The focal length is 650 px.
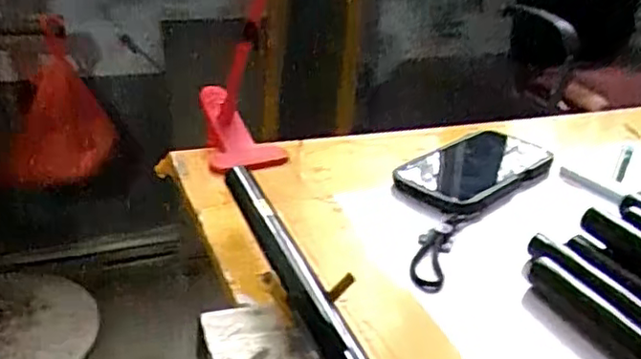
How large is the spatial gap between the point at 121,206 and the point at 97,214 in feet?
0.186

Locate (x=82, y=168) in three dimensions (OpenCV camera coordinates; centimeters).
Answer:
(-54.0, -2.5, 148.1)

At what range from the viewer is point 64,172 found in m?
1.503

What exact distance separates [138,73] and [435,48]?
756 mm

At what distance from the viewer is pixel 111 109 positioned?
1.466 m

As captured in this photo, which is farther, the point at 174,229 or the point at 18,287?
the point at 174,229

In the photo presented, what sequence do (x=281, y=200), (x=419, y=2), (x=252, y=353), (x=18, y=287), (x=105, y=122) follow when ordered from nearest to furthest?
1. (x=252, y=353)
2. (x=281, y=200)
3. (x=18, y=287)
4. (x=105, y=122)
5. (x=419, y=2)

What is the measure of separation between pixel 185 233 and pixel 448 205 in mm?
1083

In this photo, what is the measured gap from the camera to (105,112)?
56.98 inches

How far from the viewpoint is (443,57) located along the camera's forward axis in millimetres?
1717

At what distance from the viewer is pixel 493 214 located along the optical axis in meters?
0.525

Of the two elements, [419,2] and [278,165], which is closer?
[278,165]

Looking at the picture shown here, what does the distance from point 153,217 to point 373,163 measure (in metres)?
1.002

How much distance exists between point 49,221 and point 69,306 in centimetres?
22.1

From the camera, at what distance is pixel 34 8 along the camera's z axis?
129.6 cm

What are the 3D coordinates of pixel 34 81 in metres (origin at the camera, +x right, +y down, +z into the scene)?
(-0.598, -0.205, 1.366)

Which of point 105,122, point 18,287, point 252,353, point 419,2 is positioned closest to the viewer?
point 252,353

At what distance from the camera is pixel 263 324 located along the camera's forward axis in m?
0.383

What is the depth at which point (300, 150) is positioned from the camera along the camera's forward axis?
0.596 m

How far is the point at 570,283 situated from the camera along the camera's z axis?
437 mm

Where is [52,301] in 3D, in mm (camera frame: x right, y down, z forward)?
(-539, 245, 1310)

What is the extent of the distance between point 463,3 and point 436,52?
0.142 m

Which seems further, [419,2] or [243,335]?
[419,2]
